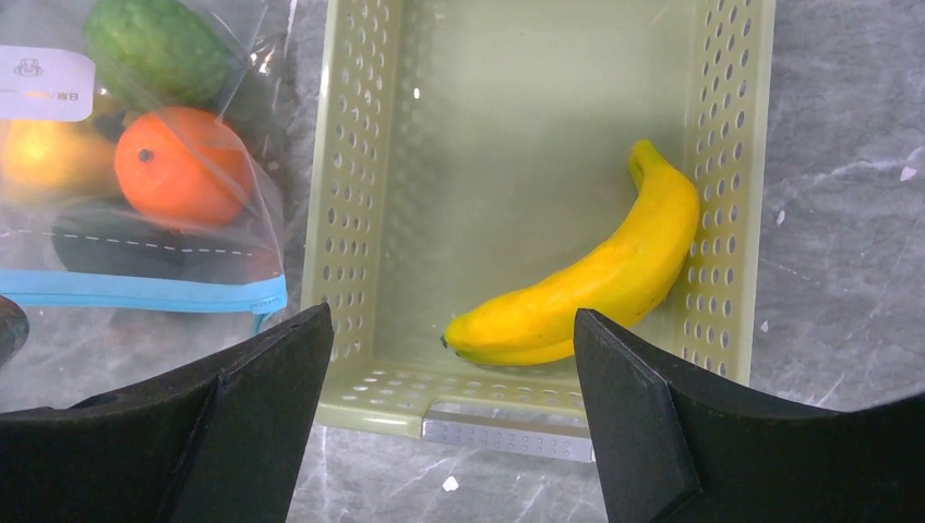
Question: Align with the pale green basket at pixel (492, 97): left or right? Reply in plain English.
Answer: Right, judging by the image.

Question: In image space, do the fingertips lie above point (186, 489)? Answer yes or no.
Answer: Yes.

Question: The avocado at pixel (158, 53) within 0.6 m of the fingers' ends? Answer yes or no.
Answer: Yes.

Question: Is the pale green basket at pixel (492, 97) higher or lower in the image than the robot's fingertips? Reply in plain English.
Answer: The pale green basket at pixel (492, 97) is higher in the image.

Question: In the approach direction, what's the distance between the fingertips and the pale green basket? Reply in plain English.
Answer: About 0.197 m, forward only.

